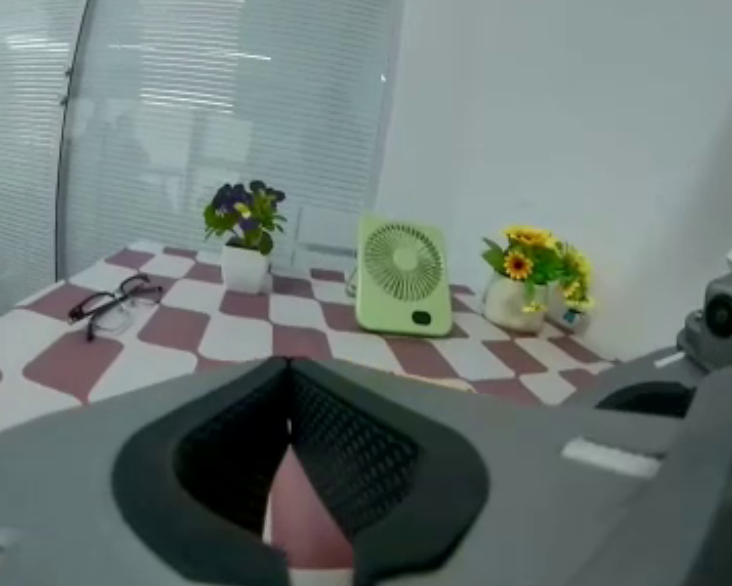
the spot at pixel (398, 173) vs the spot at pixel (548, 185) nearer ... the spot at pixel (548, 185)
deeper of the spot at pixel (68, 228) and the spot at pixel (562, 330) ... the spot at pixel (68, 228)
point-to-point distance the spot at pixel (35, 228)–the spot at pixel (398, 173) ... 132.4 centimetres
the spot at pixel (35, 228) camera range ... 71.4 centimetres
